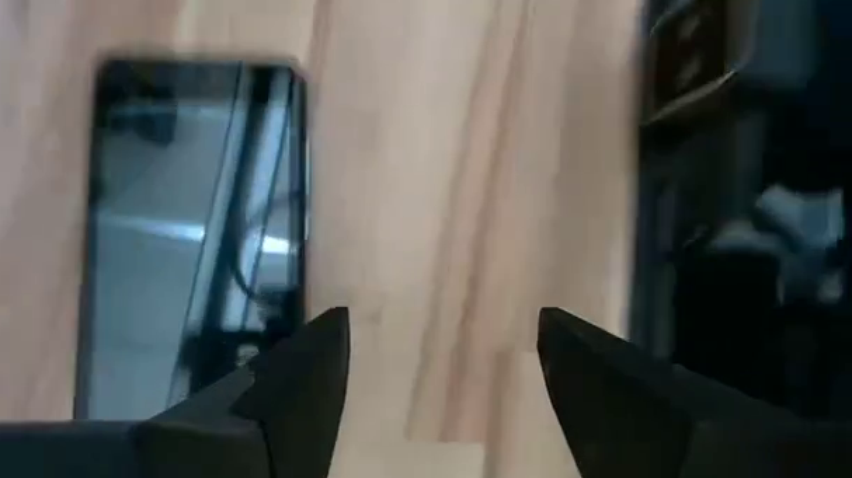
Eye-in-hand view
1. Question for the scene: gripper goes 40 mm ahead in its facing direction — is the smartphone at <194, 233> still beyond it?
yes
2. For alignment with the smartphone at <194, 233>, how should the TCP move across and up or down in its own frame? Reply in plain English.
91 mm left and 3 mm up, roughly.
